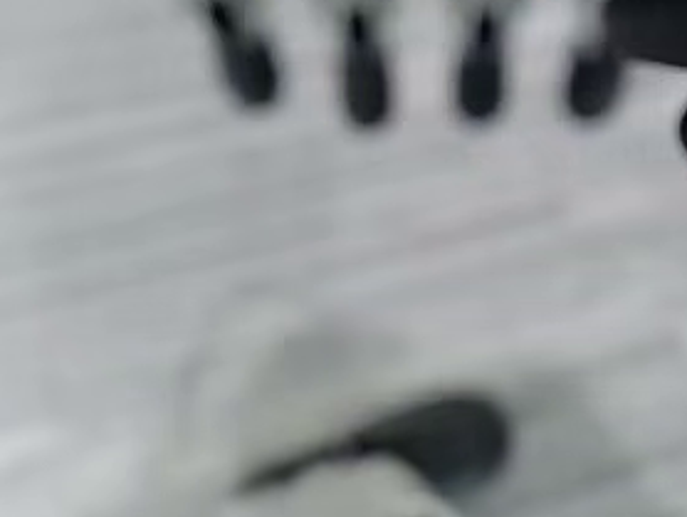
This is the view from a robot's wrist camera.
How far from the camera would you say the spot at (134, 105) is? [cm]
Around 58.3 cm.
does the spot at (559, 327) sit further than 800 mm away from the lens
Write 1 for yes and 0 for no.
0
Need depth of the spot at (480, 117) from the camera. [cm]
19.5 cm.
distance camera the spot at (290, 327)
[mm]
I'd estimate 530 mm.
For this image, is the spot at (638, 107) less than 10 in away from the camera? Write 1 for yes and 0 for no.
0
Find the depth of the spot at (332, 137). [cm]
About 58.0 cm.
